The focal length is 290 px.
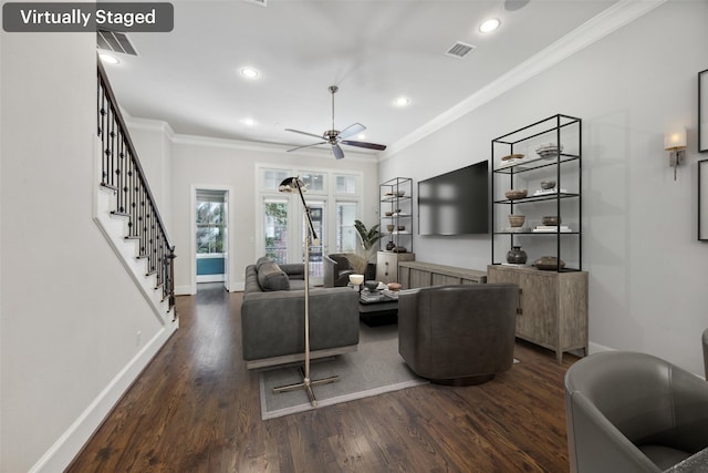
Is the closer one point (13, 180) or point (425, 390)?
point (13, 180)

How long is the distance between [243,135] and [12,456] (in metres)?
5.71

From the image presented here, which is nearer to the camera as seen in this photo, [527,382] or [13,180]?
[13,180]

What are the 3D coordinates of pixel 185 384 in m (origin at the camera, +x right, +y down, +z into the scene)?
(-1.38, 1.21, 2.39)

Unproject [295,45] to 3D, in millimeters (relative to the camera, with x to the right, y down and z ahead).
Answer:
(-624, -2045, 3146)

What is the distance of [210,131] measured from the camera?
5.78 metres

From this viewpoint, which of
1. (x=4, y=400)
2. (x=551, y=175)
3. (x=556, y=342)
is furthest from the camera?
(x=551, y=175)

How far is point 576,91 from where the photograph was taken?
9.96ft

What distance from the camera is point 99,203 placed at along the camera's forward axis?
1.99m

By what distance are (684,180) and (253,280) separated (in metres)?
3.81

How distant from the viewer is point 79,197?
1.78 m

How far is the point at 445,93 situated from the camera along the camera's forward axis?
13.9 feet

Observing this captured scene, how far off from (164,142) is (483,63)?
18.0 feet

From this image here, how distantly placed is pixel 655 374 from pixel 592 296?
2235 mm

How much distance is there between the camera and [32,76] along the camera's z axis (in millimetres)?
1423

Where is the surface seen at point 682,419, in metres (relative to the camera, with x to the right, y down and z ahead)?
(1.14, 0.63, 1.02)

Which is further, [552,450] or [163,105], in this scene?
[163,105]

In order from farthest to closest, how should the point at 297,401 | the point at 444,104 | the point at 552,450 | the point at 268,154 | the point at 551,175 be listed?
the point at 268,154 → the point at 444,104 → the point at 551,175 → the point at 297,401 → the point at 552,450

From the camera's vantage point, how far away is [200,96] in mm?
4324

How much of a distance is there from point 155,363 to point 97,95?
91.4 inches

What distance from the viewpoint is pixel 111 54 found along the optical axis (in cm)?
331

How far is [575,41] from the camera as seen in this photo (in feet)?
9.75

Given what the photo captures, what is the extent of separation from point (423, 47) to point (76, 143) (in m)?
3.16
